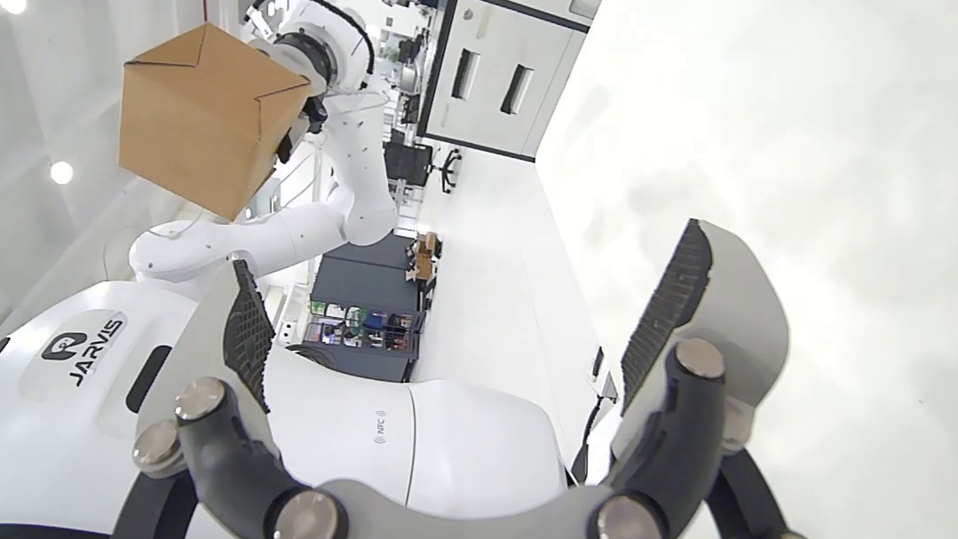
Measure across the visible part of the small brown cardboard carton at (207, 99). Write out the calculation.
Physical span: about 11.0 cm
Opposite edges: (163, 186), (238, 39)
Span in pixels = sqrt((238 - 163)^2 + (186 - 39)^2) = 165 px
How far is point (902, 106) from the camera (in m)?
0.236
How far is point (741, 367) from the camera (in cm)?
7.7
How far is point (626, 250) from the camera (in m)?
0.492
